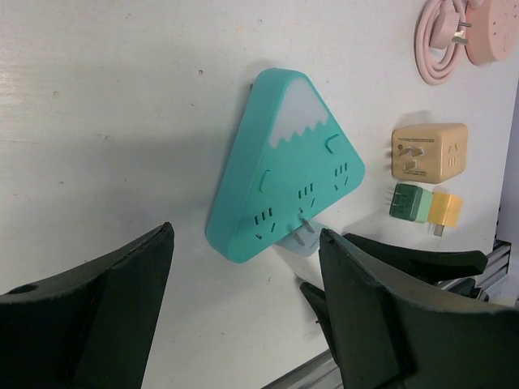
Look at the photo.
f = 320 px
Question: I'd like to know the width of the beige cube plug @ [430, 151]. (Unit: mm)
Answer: 76

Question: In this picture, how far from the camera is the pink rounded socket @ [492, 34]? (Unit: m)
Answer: 0.393

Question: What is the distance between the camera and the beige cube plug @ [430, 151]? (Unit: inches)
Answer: 12.6

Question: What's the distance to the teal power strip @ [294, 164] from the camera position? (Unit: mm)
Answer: 224

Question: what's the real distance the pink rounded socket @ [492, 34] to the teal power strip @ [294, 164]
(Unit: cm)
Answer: 36.4

